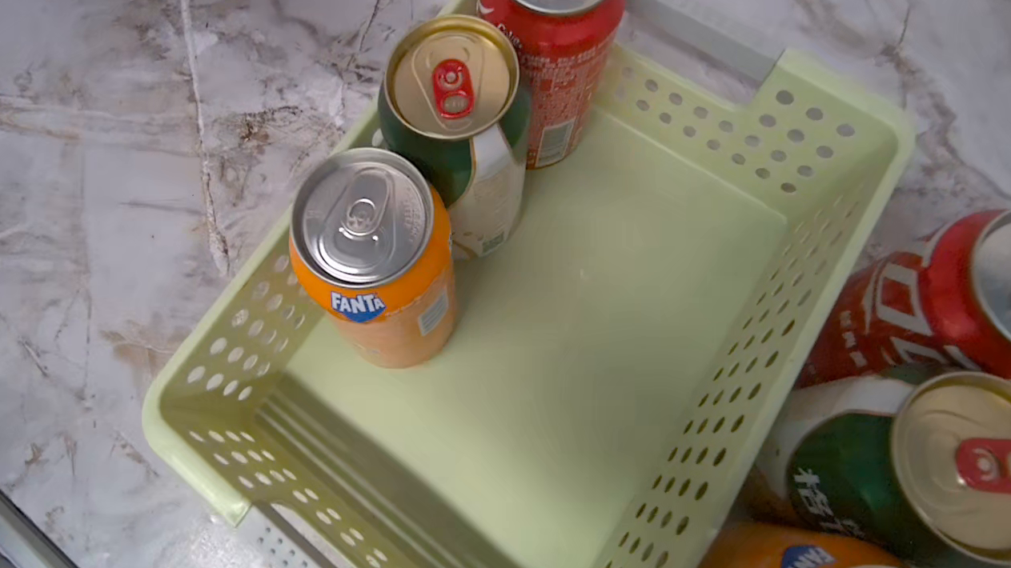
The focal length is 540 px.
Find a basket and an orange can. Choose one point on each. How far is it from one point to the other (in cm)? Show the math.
Basket: at (490, 498), depth ≈ 28.3 cm
Orange can: at (367, 214), depth ≈ 20.4 cm
Difference across the image ≈ 13.6 cm
Depth difference = 28.3 - 20.4 = 7.9 cm
Total distance = sqrt(difference across the image^2 + depth difference^2) = sqrt(13.6^2 + 7.9^2) = 15.7 cm
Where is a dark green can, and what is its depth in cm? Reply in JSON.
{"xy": [938, 468], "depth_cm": 16.9}
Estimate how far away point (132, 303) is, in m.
0.329
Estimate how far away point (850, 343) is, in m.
0.235
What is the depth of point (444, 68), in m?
0.217
